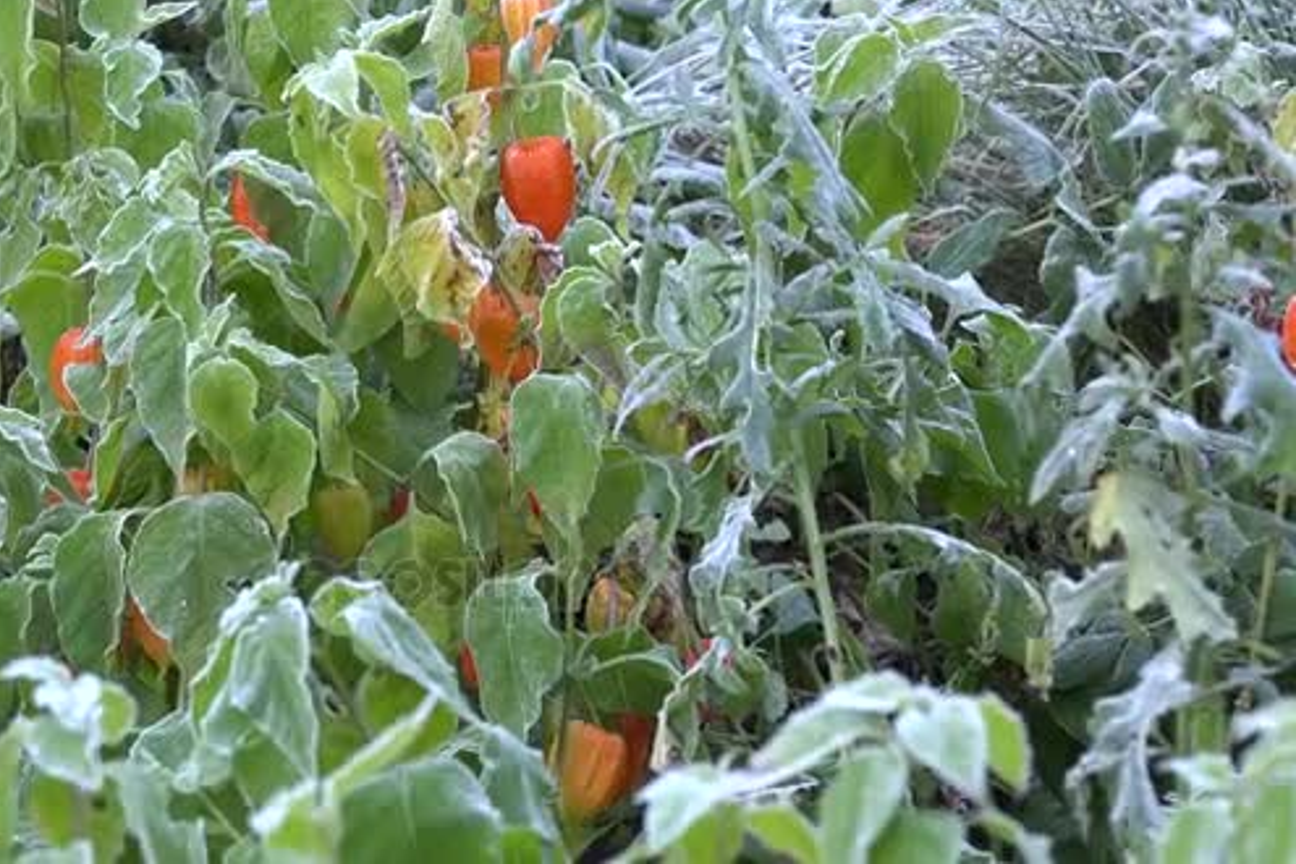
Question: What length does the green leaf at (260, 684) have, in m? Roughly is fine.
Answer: 0.08 metres

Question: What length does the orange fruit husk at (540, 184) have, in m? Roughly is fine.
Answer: 0.05 metres

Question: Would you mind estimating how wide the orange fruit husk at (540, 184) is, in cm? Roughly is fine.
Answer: 4 centimetres

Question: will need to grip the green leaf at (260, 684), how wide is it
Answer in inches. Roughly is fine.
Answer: 2 inches

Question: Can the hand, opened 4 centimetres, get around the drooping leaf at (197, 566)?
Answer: no

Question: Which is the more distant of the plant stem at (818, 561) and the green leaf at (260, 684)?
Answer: the plant stem

